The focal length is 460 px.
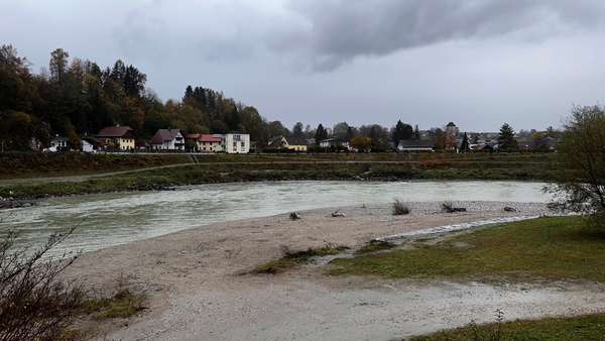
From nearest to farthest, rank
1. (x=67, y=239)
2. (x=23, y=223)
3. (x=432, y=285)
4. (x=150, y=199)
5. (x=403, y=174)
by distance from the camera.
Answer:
(x=432, y=285), (x=67, y=239), (x=23, y=223), (x=150, y=199), (x=403, y=174)

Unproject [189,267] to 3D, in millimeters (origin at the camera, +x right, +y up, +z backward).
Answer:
(-3692, -3167, -15078)

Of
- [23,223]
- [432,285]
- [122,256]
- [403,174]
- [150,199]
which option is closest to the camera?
[432,285]

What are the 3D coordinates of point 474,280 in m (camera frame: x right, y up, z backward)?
(4.31, -2.76, -11.60)

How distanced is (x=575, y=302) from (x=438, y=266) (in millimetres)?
4109

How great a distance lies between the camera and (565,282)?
10797mm

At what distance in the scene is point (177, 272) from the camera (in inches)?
568

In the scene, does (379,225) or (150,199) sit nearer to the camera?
(379,225)

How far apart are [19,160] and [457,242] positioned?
55.3 meters

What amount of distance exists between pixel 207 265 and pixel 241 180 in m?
47.3

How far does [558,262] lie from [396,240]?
6.26m

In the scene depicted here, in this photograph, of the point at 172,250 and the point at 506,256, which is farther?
the point at 172,250

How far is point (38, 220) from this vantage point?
26.7 metres

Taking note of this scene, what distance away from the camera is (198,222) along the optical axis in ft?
88.9

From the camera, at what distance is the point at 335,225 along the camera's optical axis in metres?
23.3

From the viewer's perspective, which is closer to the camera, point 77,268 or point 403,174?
point 77,268

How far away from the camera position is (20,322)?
461 centimetres

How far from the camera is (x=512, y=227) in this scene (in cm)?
1834

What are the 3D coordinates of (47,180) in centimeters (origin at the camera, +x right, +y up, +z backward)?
(-2657, -100, -4834)

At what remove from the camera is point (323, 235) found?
20.2 meters

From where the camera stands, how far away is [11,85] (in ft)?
233

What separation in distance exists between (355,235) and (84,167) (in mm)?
50141

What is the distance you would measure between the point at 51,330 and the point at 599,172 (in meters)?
15.9
